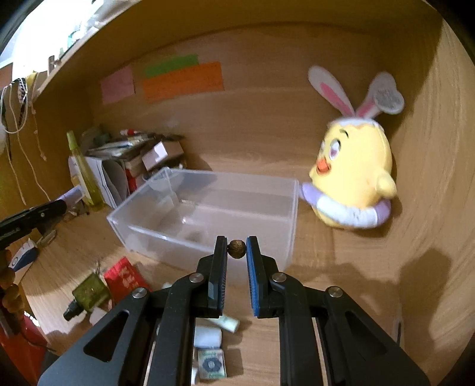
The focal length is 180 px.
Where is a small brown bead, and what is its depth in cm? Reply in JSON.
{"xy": [237, 248], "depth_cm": 11.9}
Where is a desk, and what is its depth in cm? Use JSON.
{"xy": [341, 282], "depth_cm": 19.5}
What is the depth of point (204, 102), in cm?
35.0
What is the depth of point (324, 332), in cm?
4.9
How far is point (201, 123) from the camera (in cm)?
38.0
